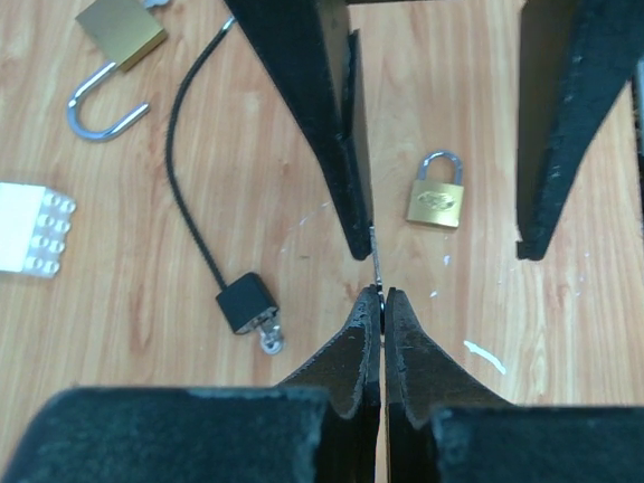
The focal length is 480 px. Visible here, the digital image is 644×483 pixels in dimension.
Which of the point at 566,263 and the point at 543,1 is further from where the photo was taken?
the point at 566,263

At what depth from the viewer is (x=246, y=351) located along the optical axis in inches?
13.94

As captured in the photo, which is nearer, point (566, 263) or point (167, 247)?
point (566, 263)

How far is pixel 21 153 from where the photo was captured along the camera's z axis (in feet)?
1.429

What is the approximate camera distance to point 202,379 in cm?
35.6

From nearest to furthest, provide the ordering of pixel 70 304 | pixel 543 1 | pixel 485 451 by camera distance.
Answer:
1. pixel 485 451
2. pixel 543 1
3. pixel 70 304

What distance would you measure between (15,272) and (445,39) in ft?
1.198

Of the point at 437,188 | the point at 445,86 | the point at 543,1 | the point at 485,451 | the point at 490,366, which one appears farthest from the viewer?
the point at 445,86

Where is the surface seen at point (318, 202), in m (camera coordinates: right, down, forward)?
(-0.001, -0.029, 0.368)

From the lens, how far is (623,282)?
0.306 m

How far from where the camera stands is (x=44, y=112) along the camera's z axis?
1.447 ft

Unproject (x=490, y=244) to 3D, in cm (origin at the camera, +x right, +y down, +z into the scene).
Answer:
(12.0, 0.2, 33.2)

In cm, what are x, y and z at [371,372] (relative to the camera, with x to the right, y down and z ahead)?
(0.9, 2.4, 8.6)

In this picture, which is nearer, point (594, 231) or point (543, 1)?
point (543, 1)

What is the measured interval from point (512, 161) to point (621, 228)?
9.0 centimetres

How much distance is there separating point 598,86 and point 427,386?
7.2 cm

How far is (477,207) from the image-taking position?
34.0cm

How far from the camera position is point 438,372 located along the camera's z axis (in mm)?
83

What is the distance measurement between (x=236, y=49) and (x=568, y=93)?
36.5cm

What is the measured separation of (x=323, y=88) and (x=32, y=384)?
0.377 m

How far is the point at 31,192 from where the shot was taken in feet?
1.261

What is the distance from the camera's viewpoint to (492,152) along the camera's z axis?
1.139ft

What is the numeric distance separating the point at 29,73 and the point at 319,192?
0.934ft
